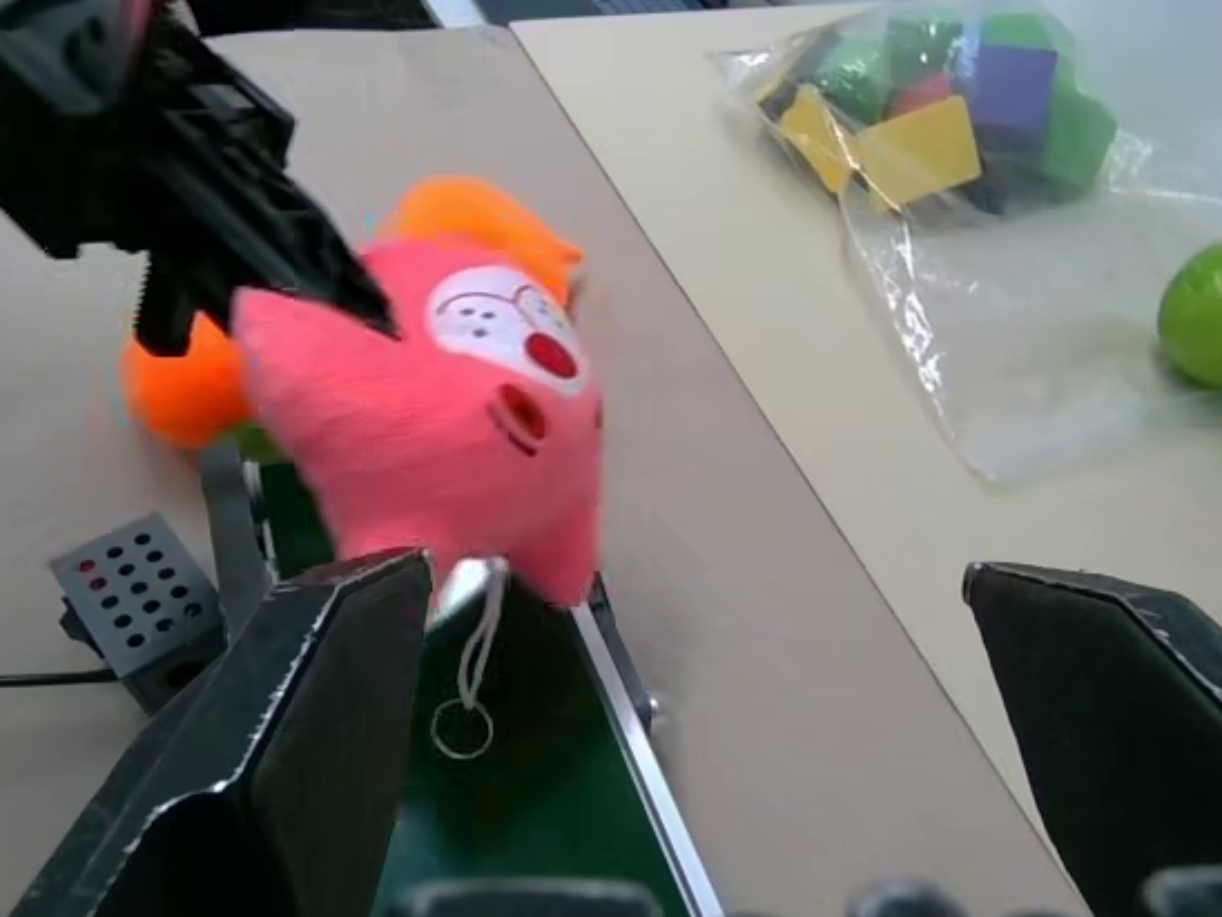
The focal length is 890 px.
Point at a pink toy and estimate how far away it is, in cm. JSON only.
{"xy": [444, 440], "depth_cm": 17.7}
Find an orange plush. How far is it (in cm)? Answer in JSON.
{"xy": [188, 400], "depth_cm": 33.7}
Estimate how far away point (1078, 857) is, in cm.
8.2
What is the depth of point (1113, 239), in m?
0.530
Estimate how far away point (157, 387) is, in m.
0.339
